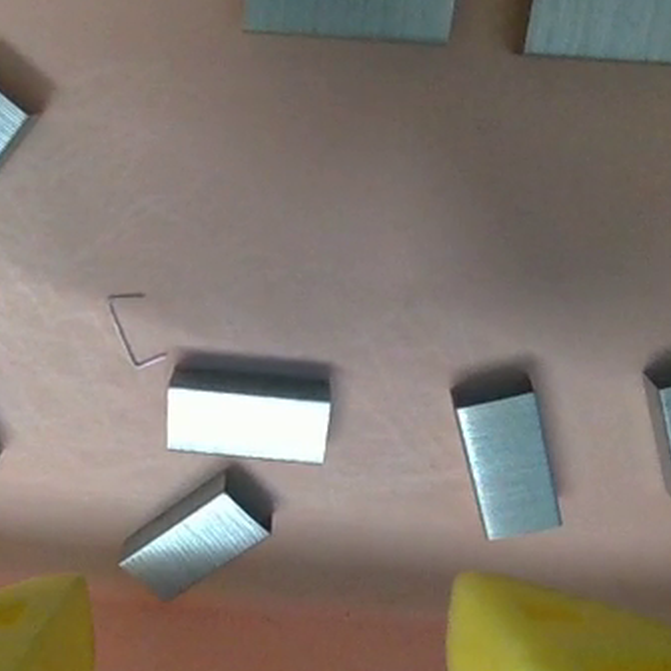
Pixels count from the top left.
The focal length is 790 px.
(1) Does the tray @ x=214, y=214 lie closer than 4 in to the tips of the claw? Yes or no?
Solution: yes
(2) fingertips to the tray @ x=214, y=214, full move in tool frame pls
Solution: 0.3 in left, 1.4 in up and 1.6 in forward
